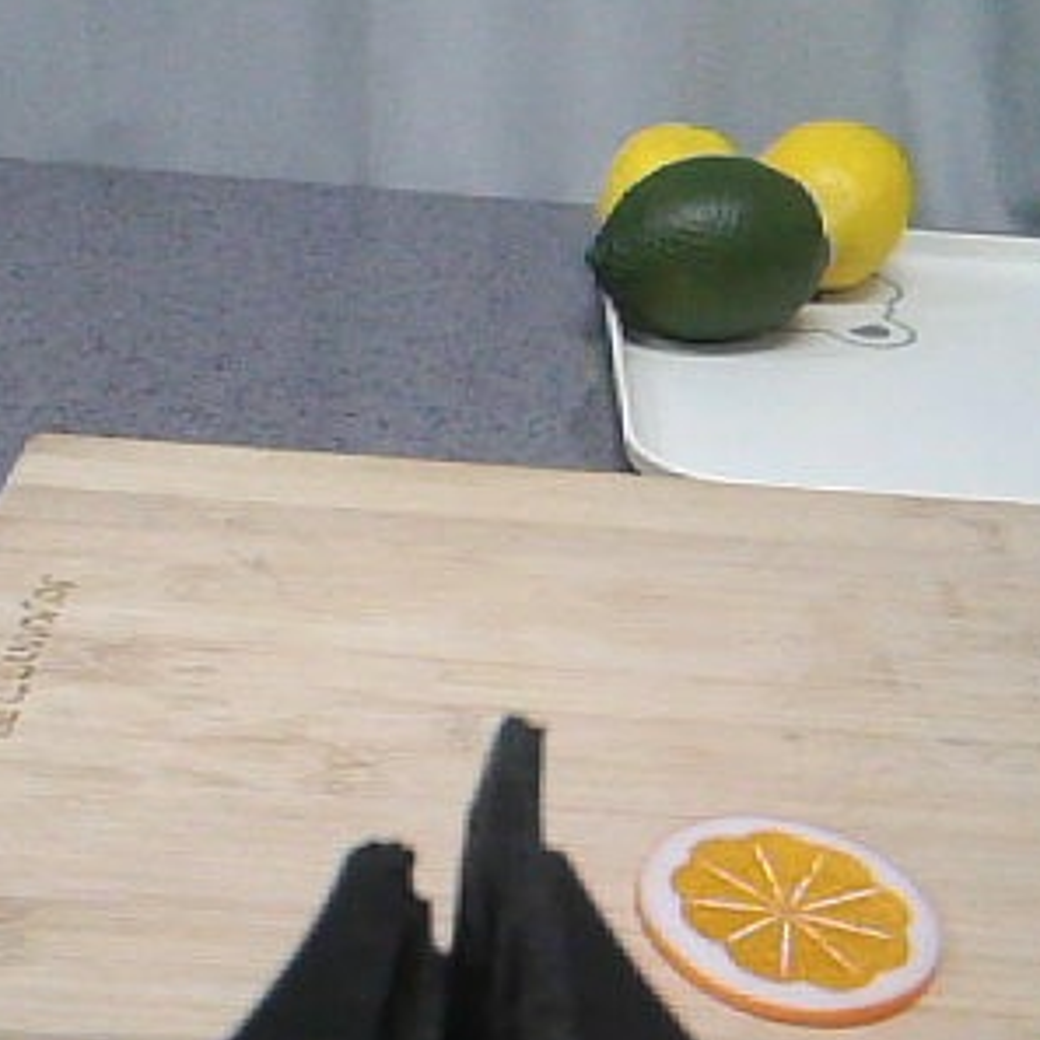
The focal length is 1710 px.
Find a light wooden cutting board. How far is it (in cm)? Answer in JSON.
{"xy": [197, 674], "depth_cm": 39.8}
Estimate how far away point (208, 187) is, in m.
0.775
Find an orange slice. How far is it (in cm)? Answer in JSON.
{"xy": [779, 919], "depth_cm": 33.2}
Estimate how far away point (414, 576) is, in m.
0.446
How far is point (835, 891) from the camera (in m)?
0.340
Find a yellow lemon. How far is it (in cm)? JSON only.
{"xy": [859, 169], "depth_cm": 66.7}
